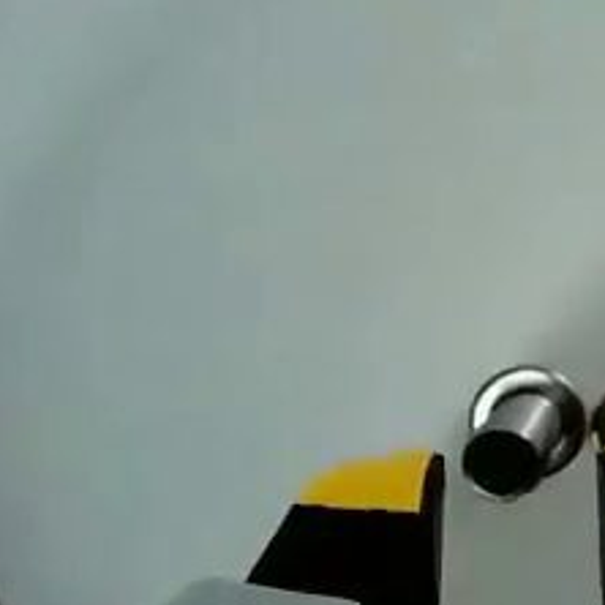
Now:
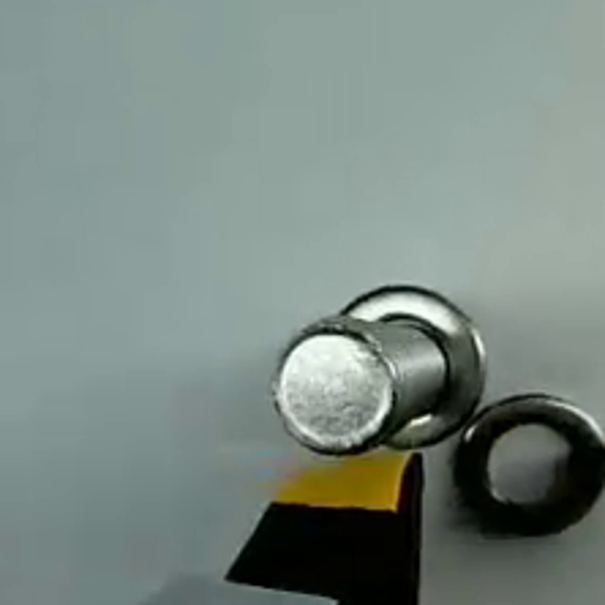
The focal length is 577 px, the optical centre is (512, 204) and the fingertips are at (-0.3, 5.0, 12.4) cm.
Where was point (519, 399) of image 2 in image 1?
out of view
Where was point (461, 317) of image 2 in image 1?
[540, 369]
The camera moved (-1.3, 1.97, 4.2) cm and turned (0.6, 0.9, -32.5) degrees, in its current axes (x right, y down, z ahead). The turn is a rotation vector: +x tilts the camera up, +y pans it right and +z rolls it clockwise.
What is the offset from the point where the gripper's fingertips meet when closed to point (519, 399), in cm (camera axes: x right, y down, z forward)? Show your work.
Match in image 1: out of view, so can't triangulate
Depth by eye ≈ 13.0 cm
Right of the camera ≈ 0.1 cm
Down from the camera ≈ 4.6 cm
From the fingertips = (right, down, depth) − fingertips = (0.1, 4.6, 13.0) − (-0.3, 5.0, 12.4) = (0.4, -0.4, 0.6) cm
Between the fingers? maybe
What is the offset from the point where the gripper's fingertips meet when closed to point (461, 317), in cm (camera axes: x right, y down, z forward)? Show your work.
Match in image 1: (540, 369)
Lens distortion: too large to triangulate
Depth by eye ≈ 13.6 cm
Right of the camera = (x − centre x) × depth ÷ focal length = (461 − 512) × 13.6 ÷ 577 = -1.2 cm
Down from the camera = (y − centre y) × depth ÷ focal length = (317 − 204) × 13.6 ÷ 577 = 2.7 cm
From the fingertips = (right, down, depth) − fingertips = (-1.2, 2.7, 13.6) − (-0.3, 5.0, 12.4) = (-0.9, -2.3, 1.2) cm
Between the fingers? no
